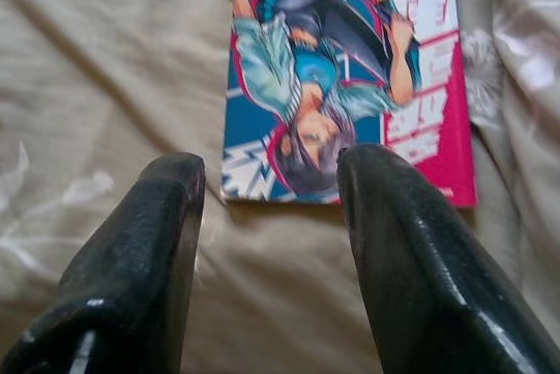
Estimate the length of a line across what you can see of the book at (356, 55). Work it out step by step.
Actual size ≈ 15.2 cm
Opposite edges: (230, 53), (460, 57)
Size in pixels = √((460 − 230)² + (57 − 53)²) = 230 px
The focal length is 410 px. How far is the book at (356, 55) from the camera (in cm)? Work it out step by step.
Distance from the camera = focal length × actual size ÷ size in pixels = 410 × 15.2 ÷ 230 = 27.1 cm
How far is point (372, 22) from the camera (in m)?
0.281
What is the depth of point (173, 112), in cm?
28.1
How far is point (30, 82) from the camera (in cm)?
29.1
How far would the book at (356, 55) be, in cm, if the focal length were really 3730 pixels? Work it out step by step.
Distance from the camera = focal length × actual size ÷ size in pixels = 3730 × 15.2 ÷ 230 = 246.5 cm
